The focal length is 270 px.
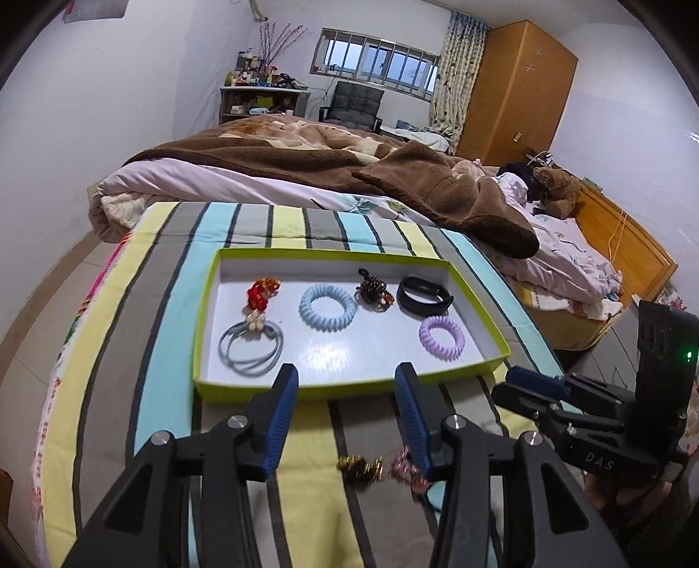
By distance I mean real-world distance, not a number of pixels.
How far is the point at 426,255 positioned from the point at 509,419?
0.27 meters

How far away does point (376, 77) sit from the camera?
2.08 metres

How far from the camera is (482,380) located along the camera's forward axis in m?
0.24

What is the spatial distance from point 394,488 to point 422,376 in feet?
0.29

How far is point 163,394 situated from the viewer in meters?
0.15

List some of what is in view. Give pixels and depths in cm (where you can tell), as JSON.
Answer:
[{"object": "red ornament", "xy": [261, 291], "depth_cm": 24.4}, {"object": "purple spiral tie", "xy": [441, 330]}, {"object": "black band", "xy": [423, 294]}, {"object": "blue spiral tie", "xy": [327, 307]}, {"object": "brown blanket", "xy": [436, 192], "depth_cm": 67.3}]

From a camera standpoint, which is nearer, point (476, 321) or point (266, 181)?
point (476, 321)

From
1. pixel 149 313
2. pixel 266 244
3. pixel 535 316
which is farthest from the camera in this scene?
pixel 535 316

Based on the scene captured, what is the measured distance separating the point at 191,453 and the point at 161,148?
29.38 inches

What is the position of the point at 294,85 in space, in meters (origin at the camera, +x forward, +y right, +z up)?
(1.771, -0.448, 1.665)

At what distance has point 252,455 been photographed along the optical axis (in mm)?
63

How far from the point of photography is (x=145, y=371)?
16.0 centimetres

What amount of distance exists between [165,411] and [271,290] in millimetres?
150

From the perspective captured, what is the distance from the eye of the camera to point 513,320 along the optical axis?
0.33m

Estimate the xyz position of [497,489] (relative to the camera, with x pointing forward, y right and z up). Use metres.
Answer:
(0.149, 0.126, -0.167)

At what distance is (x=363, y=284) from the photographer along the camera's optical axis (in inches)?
11.12

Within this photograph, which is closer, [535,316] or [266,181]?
[266,181]

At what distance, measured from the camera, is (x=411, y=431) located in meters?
0.08
